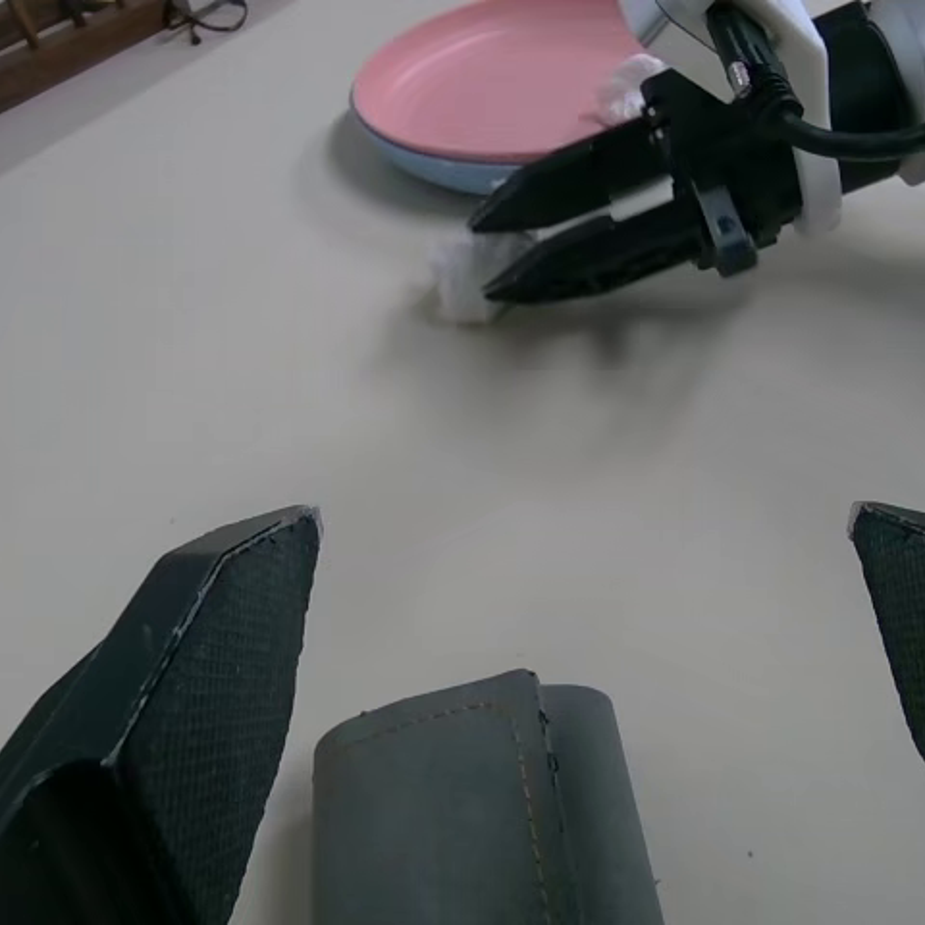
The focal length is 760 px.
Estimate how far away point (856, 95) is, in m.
0.222
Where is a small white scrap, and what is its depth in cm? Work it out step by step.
Pixel: (467, 261)
Endpoints: (482, 236), (482, 322)
Size in the image = 322 − 236 = 86 px
True size ≈ 3.2 cm
Distance = focal length × true size / size in the image = 760 × 3.2 / 86 = 28.3 cm
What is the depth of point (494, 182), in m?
0.321
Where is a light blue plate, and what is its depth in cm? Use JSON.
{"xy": [475, 178], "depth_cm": 32.4}
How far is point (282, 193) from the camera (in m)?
0.366
